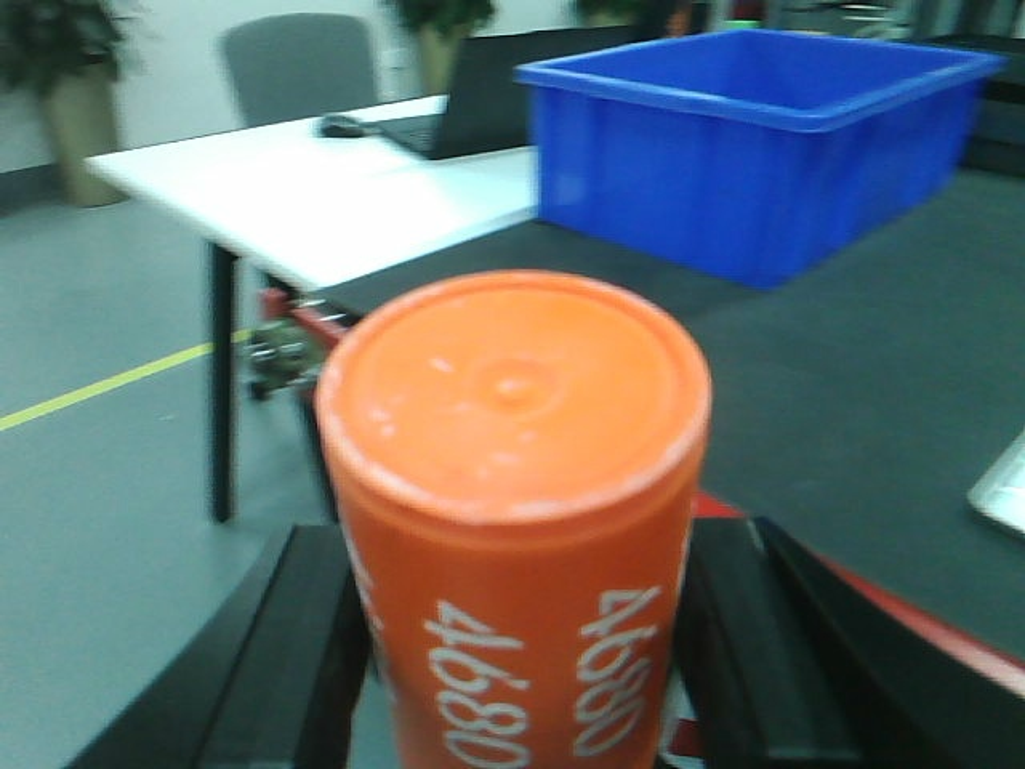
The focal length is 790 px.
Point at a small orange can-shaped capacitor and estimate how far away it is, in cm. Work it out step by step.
Location: (513, 465)
Edge pixels: (340, 519), (692, 519)
Size in pixels = 692 - 340 = 352 px
Real size ≈ 4.1 cm
Distance = focal length * real size / size in pixels = 790 * 4.1 / 352 = 9.2 cm
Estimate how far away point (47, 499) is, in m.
1.70
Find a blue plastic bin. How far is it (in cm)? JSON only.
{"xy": [755, 144], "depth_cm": 73.2}
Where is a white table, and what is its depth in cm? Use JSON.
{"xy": [321, 193], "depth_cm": 114.9}
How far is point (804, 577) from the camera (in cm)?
9.5
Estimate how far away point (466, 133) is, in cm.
127.6
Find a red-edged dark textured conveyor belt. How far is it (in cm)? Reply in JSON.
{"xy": [865, 353], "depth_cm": 69.7}
